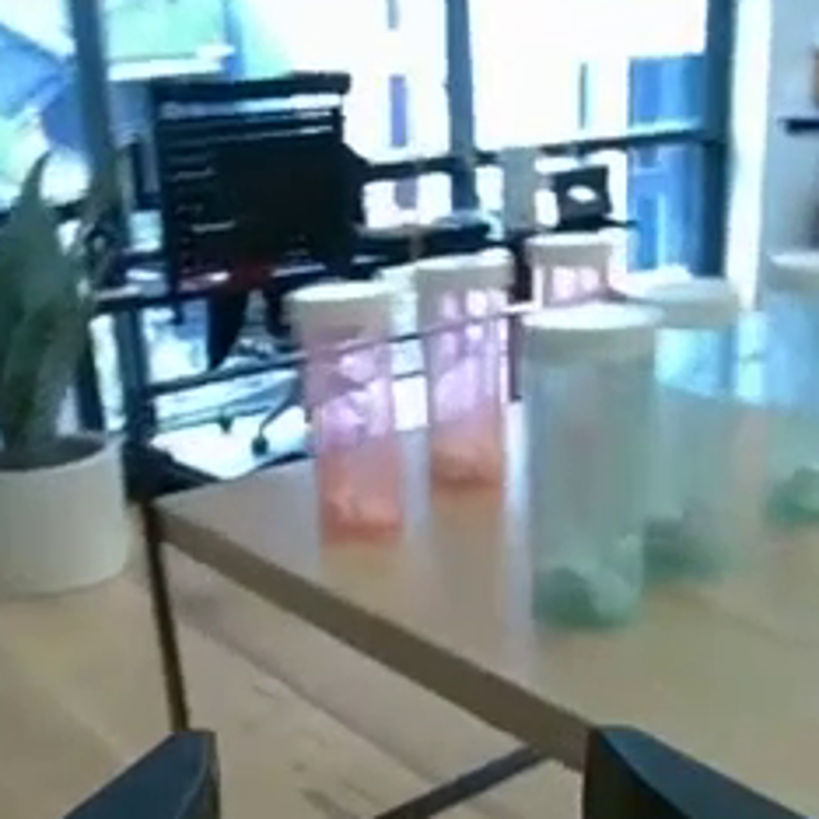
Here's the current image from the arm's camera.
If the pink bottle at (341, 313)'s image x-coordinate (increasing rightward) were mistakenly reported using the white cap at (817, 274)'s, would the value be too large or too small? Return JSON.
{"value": "too large"}
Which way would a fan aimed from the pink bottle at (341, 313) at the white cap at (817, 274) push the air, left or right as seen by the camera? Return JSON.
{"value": "right"}
